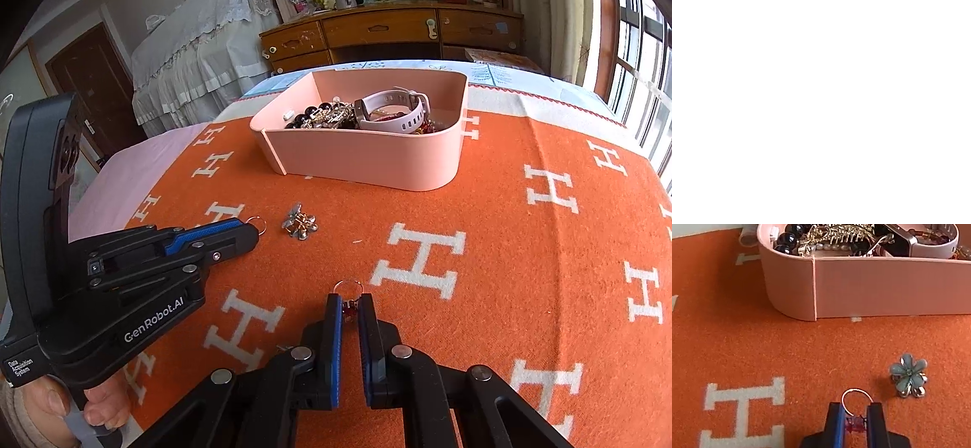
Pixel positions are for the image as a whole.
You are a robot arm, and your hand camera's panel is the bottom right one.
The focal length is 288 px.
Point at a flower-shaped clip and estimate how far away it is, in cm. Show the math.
Location: (909, 378)
Edge pixels: (908, 353), (908, 396)
Size in the image = 396 - 353 = 43 px
Real size ~ 2.3 cm
Distance = focal length * real size / size in the image = 288 * 2.3 / 43 = 15.4 cm
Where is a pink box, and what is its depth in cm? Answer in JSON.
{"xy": [901, 287], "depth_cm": 16.8}
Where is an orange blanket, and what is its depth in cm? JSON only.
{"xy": [677, 329], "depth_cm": 16.7}
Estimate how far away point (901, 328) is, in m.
0.18
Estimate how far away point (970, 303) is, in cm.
18.6
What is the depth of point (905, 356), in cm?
15.2
